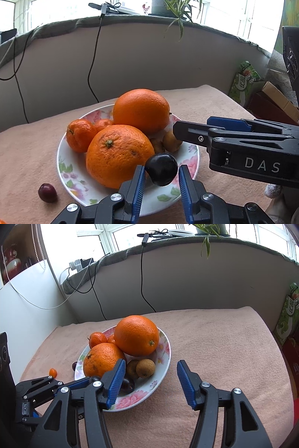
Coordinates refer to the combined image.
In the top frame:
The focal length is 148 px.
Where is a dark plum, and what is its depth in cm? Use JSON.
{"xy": [161, 169], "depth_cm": 11.2}
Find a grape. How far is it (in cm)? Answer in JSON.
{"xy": [48, 192], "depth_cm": 12.1}
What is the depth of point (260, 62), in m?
0.730
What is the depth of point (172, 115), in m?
0.225
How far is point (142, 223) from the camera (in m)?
0.129
